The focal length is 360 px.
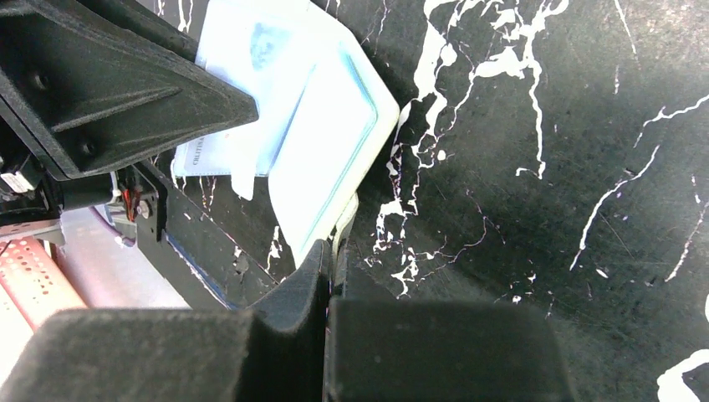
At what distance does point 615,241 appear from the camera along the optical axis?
0.439 feet

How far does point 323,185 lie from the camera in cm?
18.0

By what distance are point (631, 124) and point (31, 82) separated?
0.689 feet

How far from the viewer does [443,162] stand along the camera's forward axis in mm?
168

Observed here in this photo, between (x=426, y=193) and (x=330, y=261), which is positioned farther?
(x=426, y=193)

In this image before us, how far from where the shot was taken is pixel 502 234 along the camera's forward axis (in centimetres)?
15.9

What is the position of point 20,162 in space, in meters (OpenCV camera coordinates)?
(-0.125, -0.016, 0.134)

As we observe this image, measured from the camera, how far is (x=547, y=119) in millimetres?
138

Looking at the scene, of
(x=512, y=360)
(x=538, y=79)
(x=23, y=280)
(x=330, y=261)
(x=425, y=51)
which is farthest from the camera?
(x=23, y=280)

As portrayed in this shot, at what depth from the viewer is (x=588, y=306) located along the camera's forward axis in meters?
0.145

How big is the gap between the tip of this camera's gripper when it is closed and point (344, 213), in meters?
0.027

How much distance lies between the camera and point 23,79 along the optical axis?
124 mm

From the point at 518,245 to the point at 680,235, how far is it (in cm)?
5.3

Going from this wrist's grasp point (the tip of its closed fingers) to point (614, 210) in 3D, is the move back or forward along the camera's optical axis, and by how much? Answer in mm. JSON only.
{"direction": "back", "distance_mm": 18}

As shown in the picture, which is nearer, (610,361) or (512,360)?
(512,360)

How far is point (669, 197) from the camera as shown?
121mm

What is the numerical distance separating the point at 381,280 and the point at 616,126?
0.437 ft

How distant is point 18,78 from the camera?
0.401 feet

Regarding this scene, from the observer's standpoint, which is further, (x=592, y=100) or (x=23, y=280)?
(x=23, y=280)

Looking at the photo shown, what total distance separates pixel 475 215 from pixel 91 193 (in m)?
0.389

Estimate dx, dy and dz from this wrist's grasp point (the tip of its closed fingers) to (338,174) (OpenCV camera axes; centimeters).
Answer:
(0.0, -3.2, 2.3)

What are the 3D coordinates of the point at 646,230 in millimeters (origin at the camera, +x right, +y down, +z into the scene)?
(104, 9, 127)

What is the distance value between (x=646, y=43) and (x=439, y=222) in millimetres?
101

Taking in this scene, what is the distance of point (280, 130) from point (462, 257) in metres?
0.119

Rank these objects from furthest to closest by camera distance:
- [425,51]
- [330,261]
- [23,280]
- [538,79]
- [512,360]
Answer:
[23,280], [425,51], [538,79], [330,261], [512,360]

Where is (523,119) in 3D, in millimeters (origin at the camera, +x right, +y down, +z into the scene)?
(67, -34, 143)

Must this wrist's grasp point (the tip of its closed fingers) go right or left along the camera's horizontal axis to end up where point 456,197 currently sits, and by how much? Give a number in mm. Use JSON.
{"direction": "right", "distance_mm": 55}
